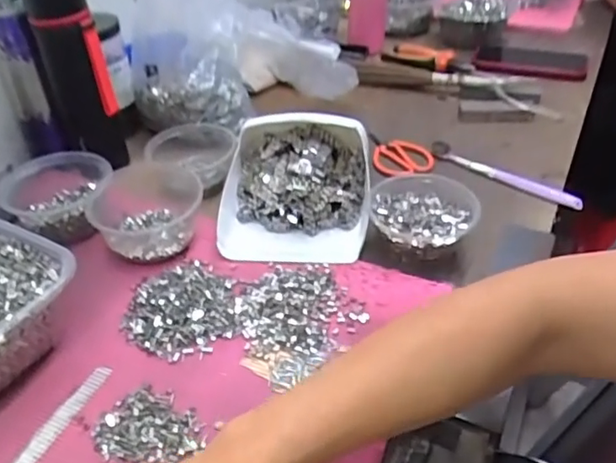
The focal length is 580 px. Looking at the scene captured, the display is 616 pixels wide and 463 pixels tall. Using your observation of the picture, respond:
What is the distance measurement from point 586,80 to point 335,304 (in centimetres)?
60.0

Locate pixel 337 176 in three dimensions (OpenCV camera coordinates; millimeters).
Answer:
(32, -60, 627)

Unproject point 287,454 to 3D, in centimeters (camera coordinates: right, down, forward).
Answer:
(-1.2, 12.6, 32.7)

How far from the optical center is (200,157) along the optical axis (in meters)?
0.742

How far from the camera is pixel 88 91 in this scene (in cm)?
65.3

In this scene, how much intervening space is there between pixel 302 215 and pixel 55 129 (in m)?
0.340

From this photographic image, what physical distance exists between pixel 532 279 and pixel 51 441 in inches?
14.09

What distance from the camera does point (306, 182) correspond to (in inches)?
24.08

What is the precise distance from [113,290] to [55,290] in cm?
9.5

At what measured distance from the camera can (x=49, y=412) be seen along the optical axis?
44.8 cm

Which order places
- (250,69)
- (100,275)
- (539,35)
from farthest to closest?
(539,35), (250,69), (100,275)

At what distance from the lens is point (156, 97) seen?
0.720 m

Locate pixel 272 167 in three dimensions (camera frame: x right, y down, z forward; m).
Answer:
(-0.039, -0.070, 0.628)

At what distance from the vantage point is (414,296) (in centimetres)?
52.6

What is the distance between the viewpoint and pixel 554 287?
0.349 m

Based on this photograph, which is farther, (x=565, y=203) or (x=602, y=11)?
(x=602, y=11)

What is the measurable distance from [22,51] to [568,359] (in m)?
0.621

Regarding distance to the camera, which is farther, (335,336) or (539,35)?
(539,35)

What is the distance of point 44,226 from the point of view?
575 millimetres

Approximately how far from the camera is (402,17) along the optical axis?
109.2 cm

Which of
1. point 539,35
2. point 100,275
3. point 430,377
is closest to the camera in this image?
point 430,377

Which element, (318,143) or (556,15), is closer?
(318,143)

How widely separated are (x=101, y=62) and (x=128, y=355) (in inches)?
13.32
